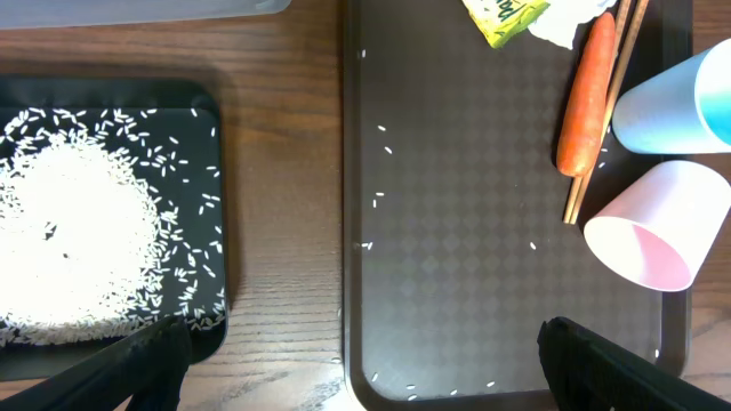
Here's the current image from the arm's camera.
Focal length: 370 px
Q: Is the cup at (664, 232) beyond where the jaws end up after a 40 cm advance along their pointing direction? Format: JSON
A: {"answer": false}
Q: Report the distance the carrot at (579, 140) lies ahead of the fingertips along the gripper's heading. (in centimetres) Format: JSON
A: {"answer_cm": 21}
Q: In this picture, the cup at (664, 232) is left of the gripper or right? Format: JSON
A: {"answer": "right"}
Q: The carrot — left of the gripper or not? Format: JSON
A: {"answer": false}
